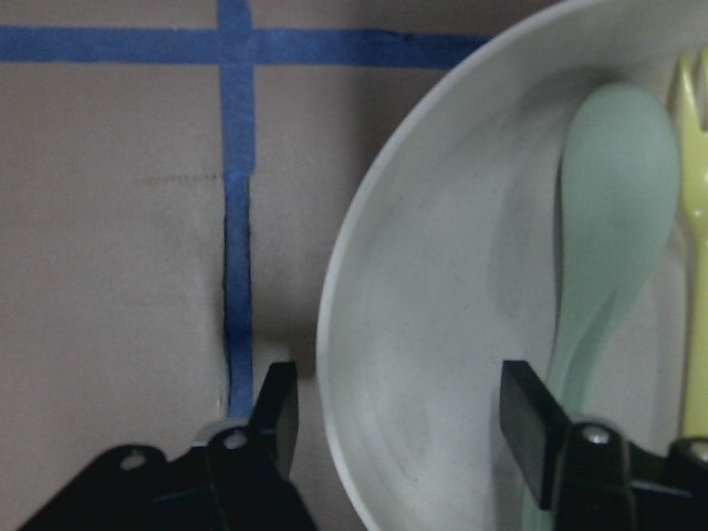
Compute the depth of the plate at pixel (443,332) in camera coordinates.
Options: 39cm | 26cm | 12cm | 17cm
-> 17cm
I need the actual distance from the spoon at pixel (614,199) to the plate at pixel (443,332), not the on-screen one.
Options: 7cm | 11cm
-> 7cm
How far does the spoon at pixel (614,199) lie from the point of view of this shot?
Options: 29cm | 57cm | 15cm | 8cm
-> 15cm
What depth does the camera see the surface at (664,349) at?
Options: 4cm | 7cm | 11cm | 18cm
-> 18cm
From the camera, how far is the surface at (324,370)?
Options: 14cm | 27cm
-> 14cm
Depth difference? the surface at (502,215) vs. the surface at (593,501).
Options: 19cm | 9cm | 39cm
-> 9cm
Estimate how far the surface at (324,370) lies from the surface at (571,131) in the physical scene.
Options: 25cm | 10cm | 16cm
-> 10cm
I'd like to know which is nearer the camera: the surface at (241,87) or the surface at (445,92).
Options: the surface at (241,87) | the surface at (445,92)
-> the surface at (445,92)
